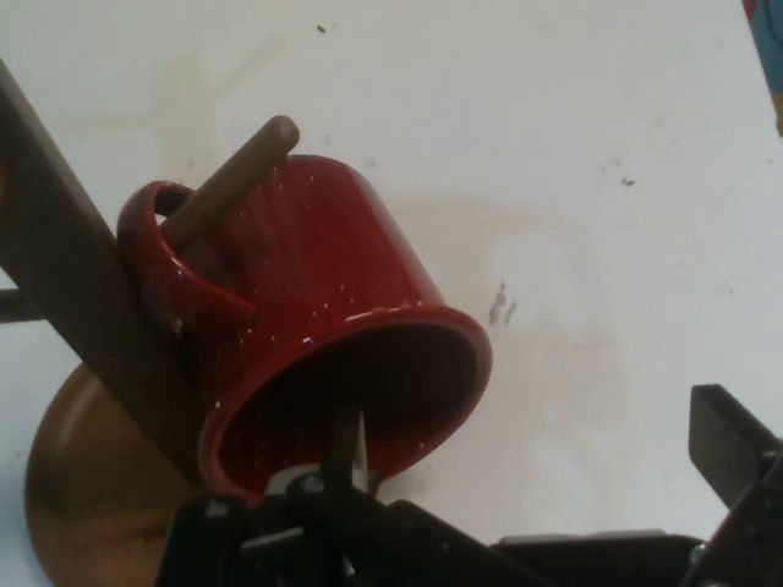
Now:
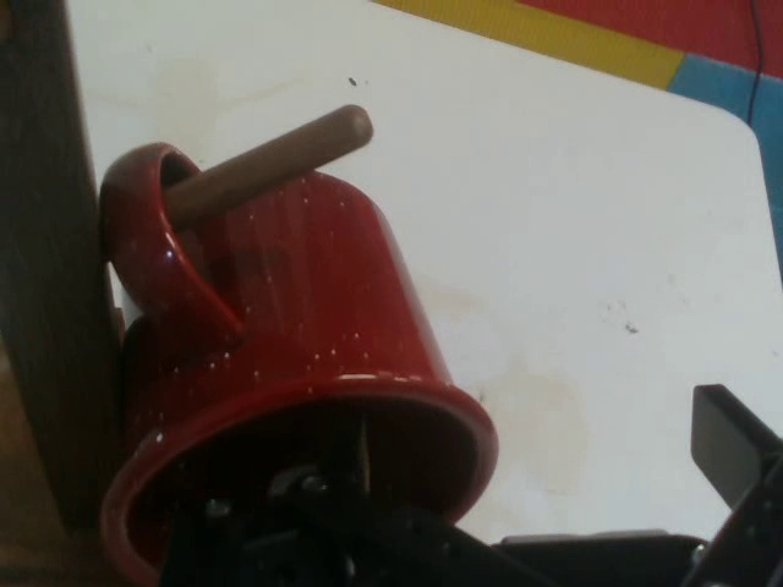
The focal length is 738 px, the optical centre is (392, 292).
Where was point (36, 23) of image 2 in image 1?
[22, 156]
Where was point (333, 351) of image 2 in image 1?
[325, 305]
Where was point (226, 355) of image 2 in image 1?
[249, 330]
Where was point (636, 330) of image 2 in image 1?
[633, 182]
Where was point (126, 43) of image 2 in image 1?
[113, 63]
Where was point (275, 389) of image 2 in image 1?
[289, 347]
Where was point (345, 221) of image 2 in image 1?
[318, 191]
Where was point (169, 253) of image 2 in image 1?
[179, 272]
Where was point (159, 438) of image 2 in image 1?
[218, 404]
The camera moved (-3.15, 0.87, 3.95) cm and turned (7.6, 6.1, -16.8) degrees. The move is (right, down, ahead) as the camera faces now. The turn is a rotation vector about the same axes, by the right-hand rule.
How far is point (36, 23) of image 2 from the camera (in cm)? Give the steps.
Same point in image 1: (22, 156)
Lens distortion: small
Without the rotation = (22, 156) rotated by (-7.6, -6.1, 16.8) degrees = (-26, 134)
Parallax in y = 134 - 23 = 111 px
Pixels from centre = 134 - 292 = -158 px
Depth = (focal length * move down - pixels from centre * move ahead) / parallax = (738 * 0.87 - (-158) * 3.95) / 111 = (642.06 - (-624.1)) / 111 = 1266.16 / 111 = 11.4 cm
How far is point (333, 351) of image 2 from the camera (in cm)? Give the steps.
Same point in image 1: (325, 305)
Lens distortion: small
Without the rotation = (325, 305) rotated by (-7.6, -6.1, 16.8) degrees = (229, 371)
Parallax in x = 229 - 333 = -104 px
Pixels from centre = 229 - 392 = -163 px
Depth = (focal length * move right - pixels from centre * move ahead) / parallax = (738 * (-3.15) - (-163) * 3.95) / (-104) = (-2324.7 - (-643.85)) / (-104) = -1680.85 / (-104) = 16.2 cm
